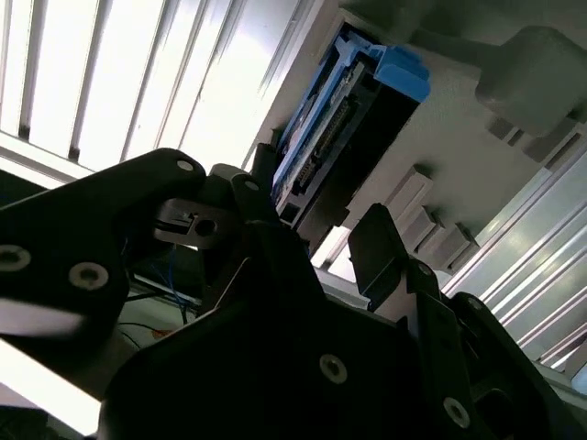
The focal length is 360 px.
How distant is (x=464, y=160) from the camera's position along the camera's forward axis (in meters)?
0.278

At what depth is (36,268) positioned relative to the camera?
0.202 feet

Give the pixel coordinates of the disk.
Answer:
[316, 127]

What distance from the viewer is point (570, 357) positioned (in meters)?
0.390

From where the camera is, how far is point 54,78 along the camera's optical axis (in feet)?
0.874

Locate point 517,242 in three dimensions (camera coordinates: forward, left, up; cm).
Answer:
(32.4, -20.3, -2.2)

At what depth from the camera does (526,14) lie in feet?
0.748

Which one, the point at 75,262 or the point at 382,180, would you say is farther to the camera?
the point at 382,180

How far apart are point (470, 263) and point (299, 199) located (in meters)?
0.266

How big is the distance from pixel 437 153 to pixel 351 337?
23.3 centimetres

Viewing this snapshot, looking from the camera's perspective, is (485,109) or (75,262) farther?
(485,109)

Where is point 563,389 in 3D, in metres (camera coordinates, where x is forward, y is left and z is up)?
(0.420, -0.317, -0.201)

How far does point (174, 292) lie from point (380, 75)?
3.874 ft

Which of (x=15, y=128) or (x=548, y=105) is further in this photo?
(x=15, y=128)

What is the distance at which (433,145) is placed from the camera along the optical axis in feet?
0.892

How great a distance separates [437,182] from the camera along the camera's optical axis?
288mm

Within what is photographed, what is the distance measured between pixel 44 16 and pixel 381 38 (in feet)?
0.742

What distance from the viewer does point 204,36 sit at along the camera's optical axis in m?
0.248
